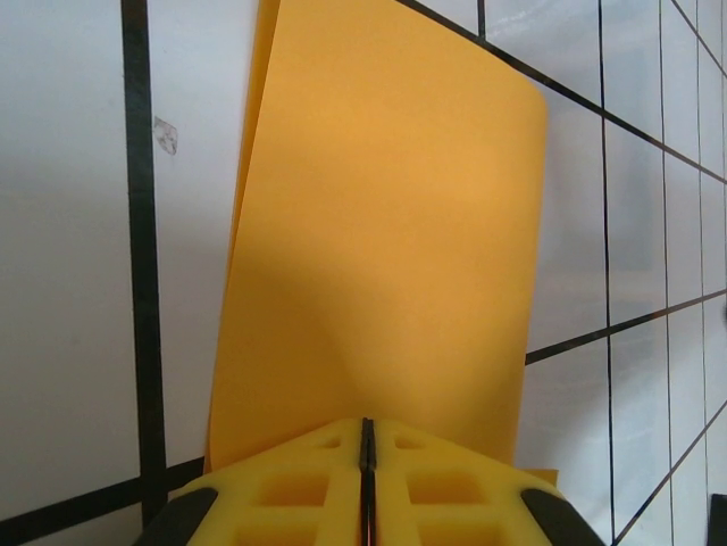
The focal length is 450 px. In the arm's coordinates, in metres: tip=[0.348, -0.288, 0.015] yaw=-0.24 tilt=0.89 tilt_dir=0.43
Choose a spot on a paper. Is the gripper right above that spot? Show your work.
Paper: at (386, 228)
Going straight down, the gripper lands at: (347, 432)
Offset right in the picture: about 0.011 m
Offset up in the picture: about 0.046 m
Picture right, in the arm's axes = (cos(yaw), sin(yaw)) = (cos(-0.24), sin(-0.24)) = (0.971, -0.238)
Picture up, in the arm's axes = (-sin(yaw), cos(yaw)) = (0.238, 0.971)
Move = offset right * picture right + offset up * picture up = 0.011 * (0.971, -0.238) + 0.046 * (0.238, 0.971) = (0.022, 0.042) m
Goal = tip + move = (0.348, -0.288) + (0.022, 0.042) = (0.370, -0.246) m
Length of the move = sqrt(0.022^2 + 0.042^2) = 0.047 m
Lined up (within 0.02 m)? 0.047 >= 0.02, so no
